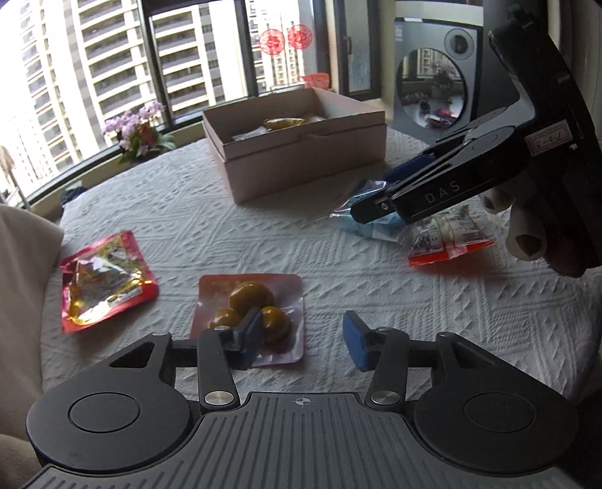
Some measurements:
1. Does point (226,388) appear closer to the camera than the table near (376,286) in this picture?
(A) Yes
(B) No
(A)
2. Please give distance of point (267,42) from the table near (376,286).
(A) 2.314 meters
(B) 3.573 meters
(A)
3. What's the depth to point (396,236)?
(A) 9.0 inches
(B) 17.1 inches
(A)
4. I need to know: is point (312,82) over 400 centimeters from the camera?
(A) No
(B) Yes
(A)
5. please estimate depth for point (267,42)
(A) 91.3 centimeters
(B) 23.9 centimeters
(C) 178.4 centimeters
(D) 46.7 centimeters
(C)
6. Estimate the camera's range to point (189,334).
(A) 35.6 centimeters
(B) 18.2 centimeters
(B)
